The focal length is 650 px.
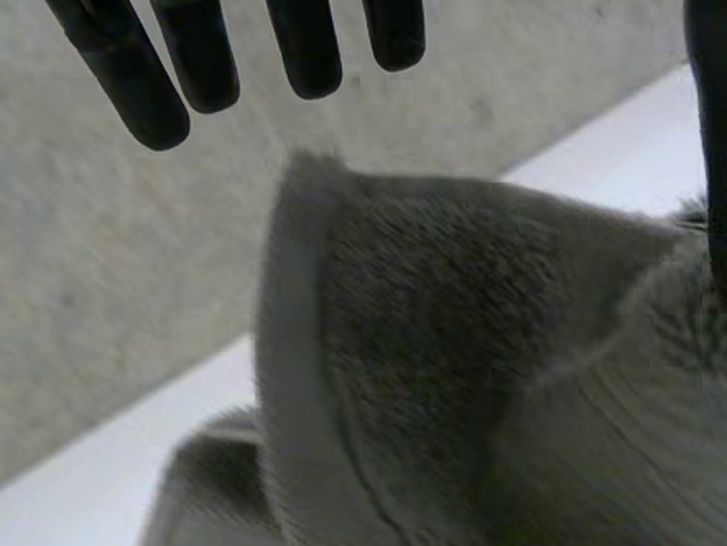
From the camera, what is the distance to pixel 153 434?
17.87 inches

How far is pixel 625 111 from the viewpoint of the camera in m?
0.678

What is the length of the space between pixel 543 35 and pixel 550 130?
103 millimetres

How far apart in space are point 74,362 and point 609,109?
0.601 meters

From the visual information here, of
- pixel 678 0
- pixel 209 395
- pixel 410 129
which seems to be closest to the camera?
pixel 209 395

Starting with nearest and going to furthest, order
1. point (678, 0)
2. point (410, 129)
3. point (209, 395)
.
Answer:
point (209, 395)
point (410, 129)
point (678, 0)

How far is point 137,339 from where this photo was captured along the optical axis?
1.765ft

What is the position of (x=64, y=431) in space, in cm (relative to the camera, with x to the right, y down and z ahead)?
(-23.4, 12.5, 52.2)

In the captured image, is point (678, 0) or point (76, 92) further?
point (678, 0)

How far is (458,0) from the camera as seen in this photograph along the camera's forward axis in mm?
632

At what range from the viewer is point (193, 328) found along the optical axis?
555 millimetres

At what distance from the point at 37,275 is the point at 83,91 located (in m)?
0.148

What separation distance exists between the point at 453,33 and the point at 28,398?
0.499 m

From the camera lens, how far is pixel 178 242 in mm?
545

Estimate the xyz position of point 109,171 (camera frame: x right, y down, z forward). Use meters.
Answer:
(-0.203, -0.081, 0.520)

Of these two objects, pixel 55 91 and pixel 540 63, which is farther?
pixel 540 63

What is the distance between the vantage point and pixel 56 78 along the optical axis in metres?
0.500

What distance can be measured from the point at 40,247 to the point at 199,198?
0.127m

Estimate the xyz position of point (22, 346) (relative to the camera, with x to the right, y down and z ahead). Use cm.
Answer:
(-26.1, 5.6, 50.6)

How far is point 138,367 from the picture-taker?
540mm

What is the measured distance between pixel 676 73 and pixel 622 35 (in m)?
0.081

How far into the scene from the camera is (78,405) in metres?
0.524

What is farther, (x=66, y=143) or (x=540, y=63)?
(x=540, y=63)
